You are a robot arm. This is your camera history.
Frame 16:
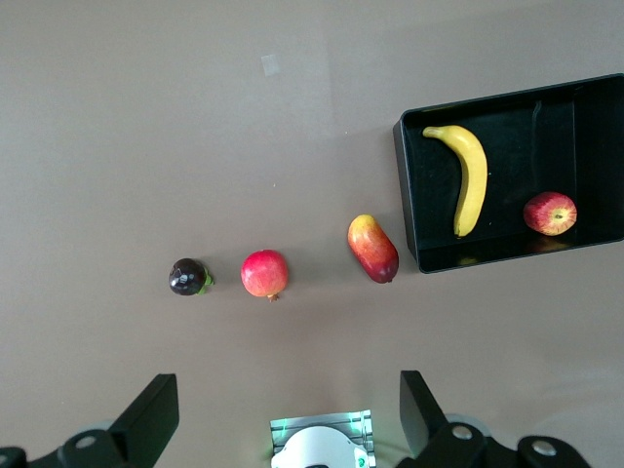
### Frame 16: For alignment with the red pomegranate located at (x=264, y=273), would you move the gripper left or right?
left

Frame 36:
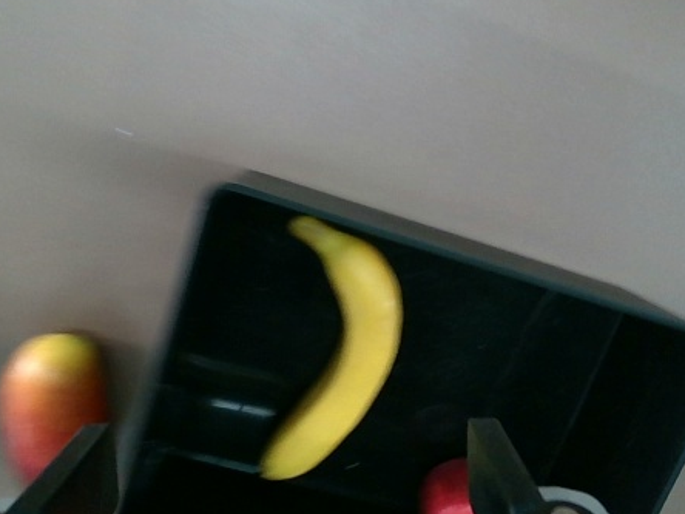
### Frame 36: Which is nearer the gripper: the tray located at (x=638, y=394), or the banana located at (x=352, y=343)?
the banana

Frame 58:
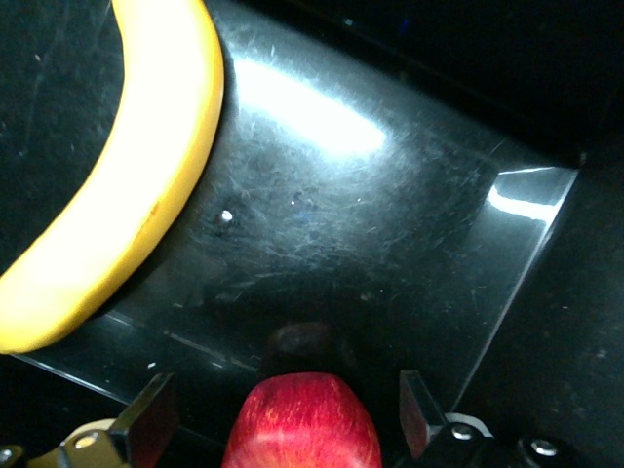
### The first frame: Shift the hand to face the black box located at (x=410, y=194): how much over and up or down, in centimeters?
right: 15.0 centimetres, up: 9.2 centimetres

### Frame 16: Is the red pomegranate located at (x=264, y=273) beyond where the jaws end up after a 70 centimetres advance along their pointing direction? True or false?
false

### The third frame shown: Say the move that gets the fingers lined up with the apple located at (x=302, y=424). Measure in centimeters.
right: 0.6 centimetres, down: 0.9 centimetres

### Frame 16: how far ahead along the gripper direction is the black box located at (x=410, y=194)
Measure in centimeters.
39.9 centimetres

